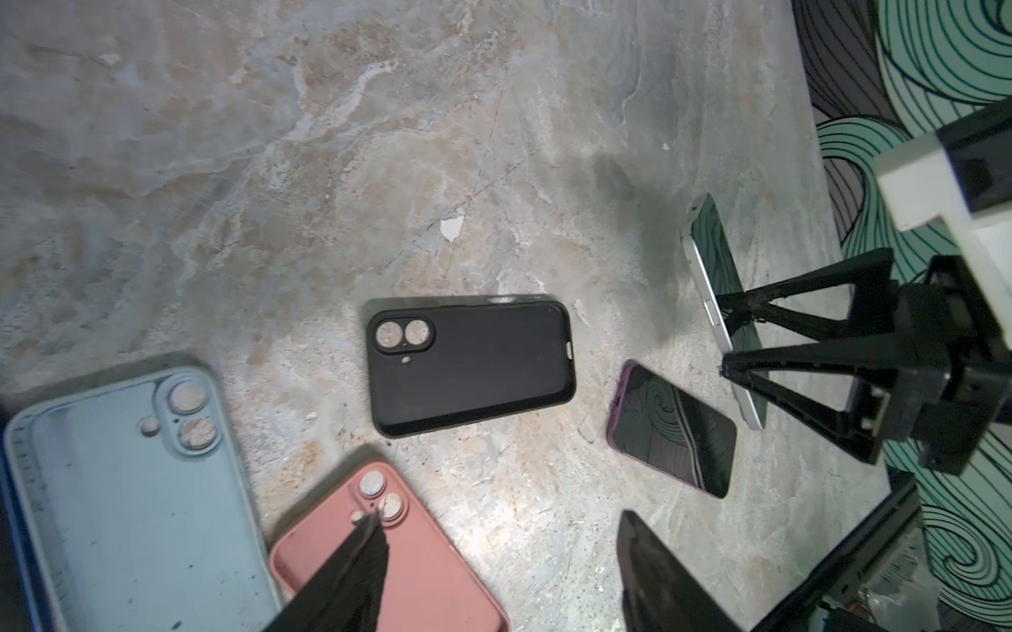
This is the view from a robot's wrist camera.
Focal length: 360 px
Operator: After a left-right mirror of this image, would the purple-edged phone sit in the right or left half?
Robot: left
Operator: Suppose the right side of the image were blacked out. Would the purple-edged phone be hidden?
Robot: yes
